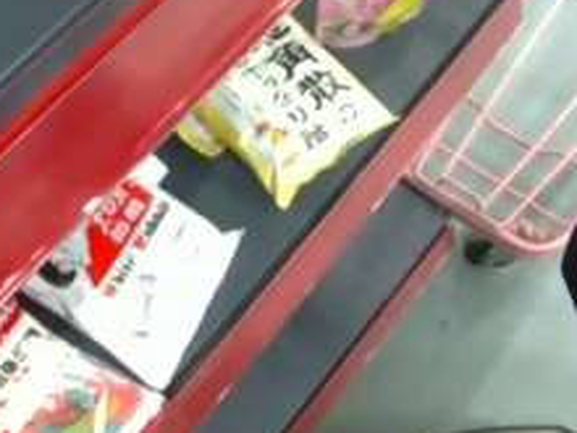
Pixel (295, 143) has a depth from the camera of 69.8 cm.
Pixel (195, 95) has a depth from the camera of 27.0 cm.
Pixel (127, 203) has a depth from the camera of 63.6 cm.
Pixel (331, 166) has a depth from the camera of 71.7 cm.
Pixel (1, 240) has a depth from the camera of 22.7 cm.
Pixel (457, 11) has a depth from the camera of 81.7 cm.
